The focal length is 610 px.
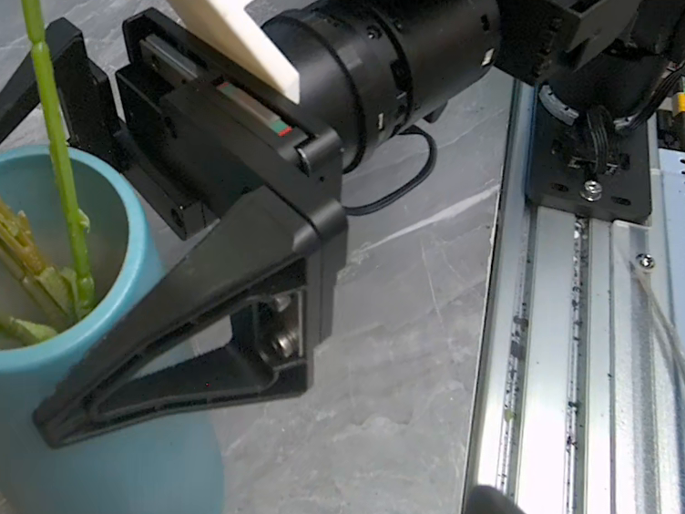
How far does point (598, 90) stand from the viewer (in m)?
0.469

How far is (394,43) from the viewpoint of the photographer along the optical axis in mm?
220

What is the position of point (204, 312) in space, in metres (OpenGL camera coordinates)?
(-0.034, -0.013, -0.149)

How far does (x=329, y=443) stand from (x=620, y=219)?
240 mm

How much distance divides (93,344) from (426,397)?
10.27 inches

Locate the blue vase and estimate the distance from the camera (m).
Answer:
[115, 489], 0.211 m

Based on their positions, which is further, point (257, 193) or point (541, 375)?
point (541, 375)

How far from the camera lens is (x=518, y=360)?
0.414 metres

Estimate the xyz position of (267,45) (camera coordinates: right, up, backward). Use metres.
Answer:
(-0.022, 0.057, -0.173)

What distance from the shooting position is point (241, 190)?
0.175 meters

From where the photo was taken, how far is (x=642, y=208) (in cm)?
46.3

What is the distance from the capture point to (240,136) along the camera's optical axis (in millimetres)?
170

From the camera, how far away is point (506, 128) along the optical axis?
50.5 cm

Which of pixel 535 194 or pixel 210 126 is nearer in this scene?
pixel 210 126

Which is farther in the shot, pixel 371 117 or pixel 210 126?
pixel 371 117

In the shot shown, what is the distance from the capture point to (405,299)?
16.31 inches

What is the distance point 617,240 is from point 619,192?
33mm

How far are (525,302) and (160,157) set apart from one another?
10.99 inches
